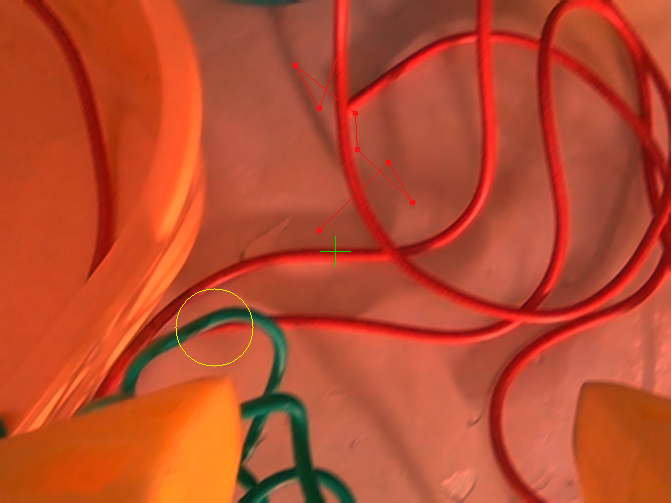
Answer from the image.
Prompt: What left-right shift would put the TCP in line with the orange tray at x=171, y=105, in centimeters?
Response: Left: 3.8cm.

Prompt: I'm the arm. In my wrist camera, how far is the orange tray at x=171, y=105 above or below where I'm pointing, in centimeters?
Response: Up: 4.0cm.

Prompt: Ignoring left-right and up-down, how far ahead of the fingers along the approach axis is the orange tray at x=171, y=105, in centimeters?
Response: 2.6cm.

